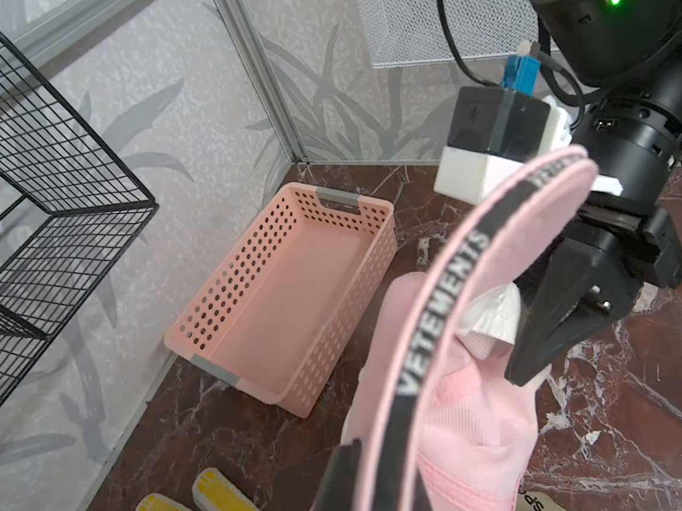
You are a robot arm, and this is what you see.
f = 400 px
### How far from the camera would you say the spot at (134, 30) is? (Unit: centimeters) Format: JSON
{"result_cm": 57.3}

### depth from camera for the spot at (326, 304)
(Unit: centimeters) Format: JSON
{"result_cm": 59.0}

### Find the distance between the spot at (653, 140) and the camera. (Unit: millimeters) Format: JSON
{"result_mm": 200}

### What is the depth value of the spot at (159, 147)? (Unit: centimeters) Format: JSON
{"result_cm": 62.2}

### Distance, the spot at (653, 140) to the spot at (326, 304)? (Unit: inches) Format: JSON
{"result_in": 17.8}

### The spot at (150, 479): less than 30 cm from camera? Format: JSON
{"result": false}

